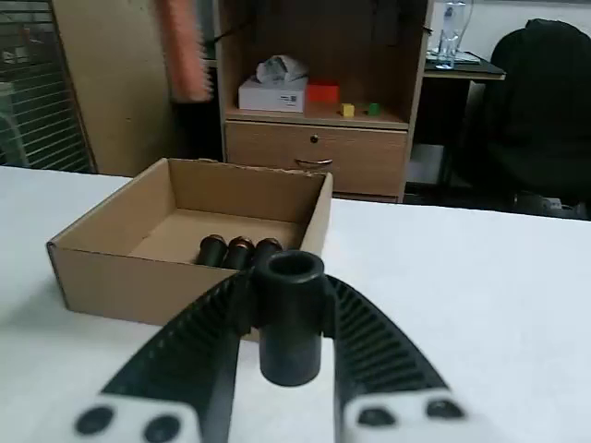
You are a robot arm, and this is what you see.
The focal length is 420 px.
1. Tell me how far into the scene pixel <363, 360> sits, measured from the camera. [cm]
Around 9.3 cm.
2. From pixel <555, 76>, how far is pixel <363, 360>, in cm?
Around 181.3 cm.
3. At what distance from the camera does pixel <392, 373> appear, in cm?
Around 8.9 cm.
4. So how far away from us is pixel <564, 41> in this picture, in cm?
Around 151.8 cm.
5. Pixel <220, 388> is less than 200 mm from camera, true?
Yes.
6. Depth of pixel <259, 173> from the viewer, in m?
Around 0.383 m.
